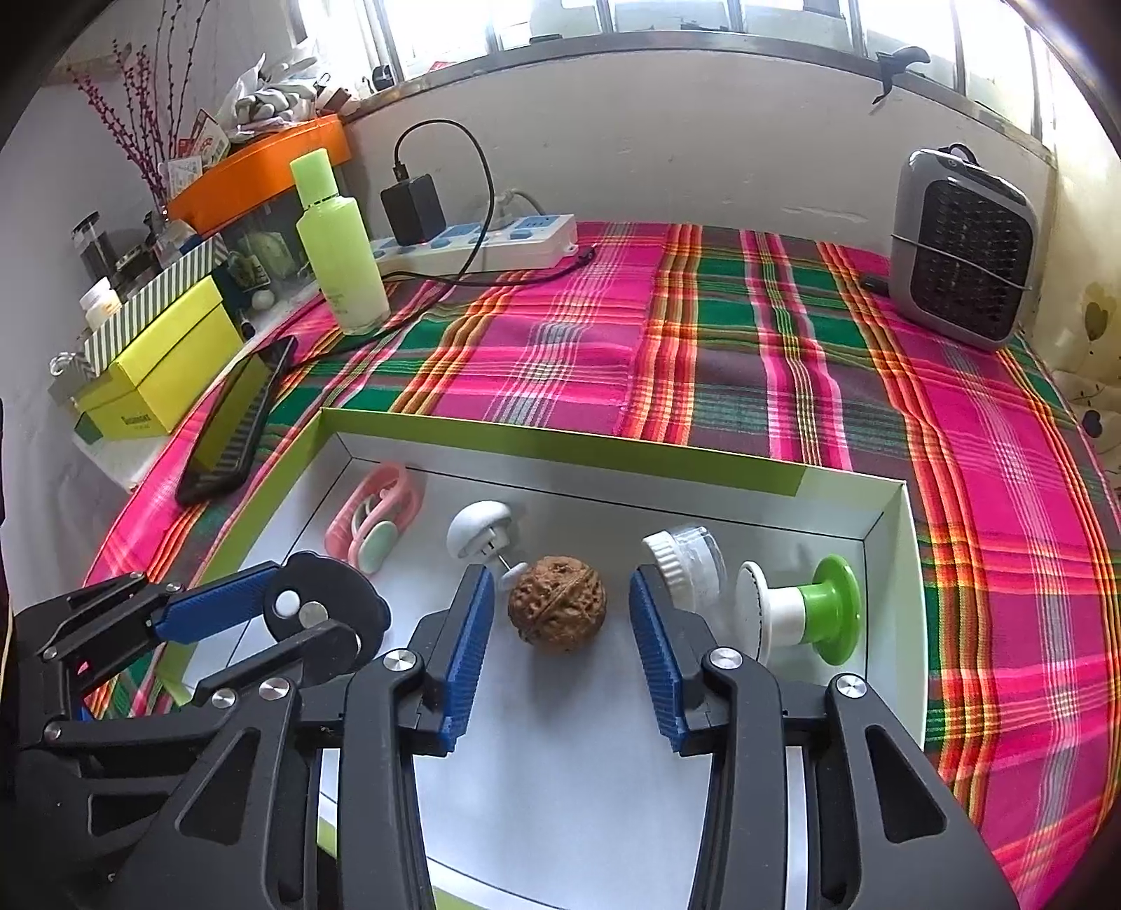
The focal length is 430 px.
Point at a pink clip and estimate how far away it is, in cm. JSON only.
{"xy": [391, 494], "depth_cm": 16.1}
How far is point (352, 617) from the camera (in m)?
0.132
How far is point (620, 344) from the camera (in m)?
0.233
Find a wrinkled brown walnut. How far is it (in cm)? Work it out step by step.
Location: (558, 605)
Edge pixels: (508, 600), (605, 607)
Span in pixels = √((605 - 508)² + (607 - 600)²) = 97 px
Actual span ≈ 2.9 cm
Distance from the camera = focal length × actual span / span in pixels = 430 × 2.9 / 97 = 12.9 cm
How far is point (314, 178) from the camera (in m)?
0.217
